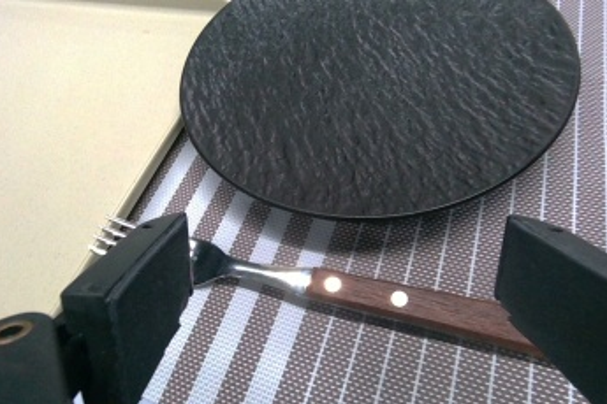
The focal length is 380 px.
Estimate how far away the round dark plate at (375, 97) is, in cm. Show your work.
Real size ≈ 19.4 cm
Edge pixels: (182, 109), (572, 109)
Size in pixels = 572 - 182 = 390 px
Distance = focal length · real size / size in pixels = 380 · 19.4 / 390 = 18.9 cm
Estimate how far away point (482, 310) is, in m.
0.148
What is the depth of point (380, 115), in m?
0.201
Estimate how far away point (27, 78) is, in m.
0.281
